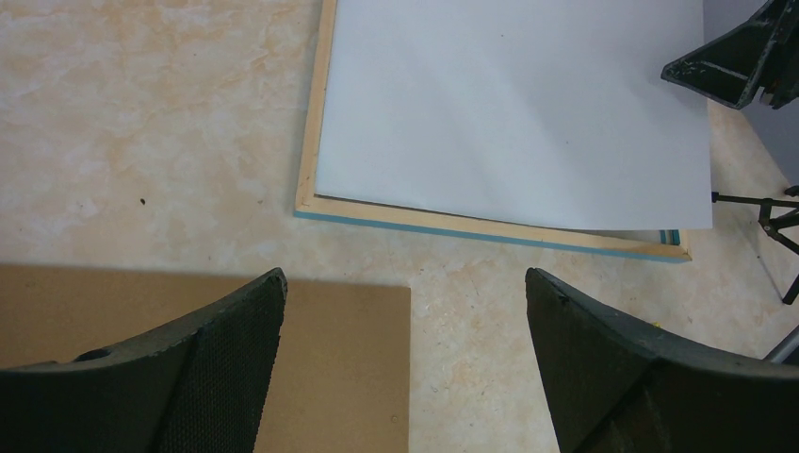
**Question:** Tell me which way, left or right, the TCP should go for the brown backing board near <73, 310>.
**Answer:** Left.

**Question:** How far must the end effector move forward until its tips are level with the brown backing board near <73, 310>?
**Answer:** 6.5 centimeters.

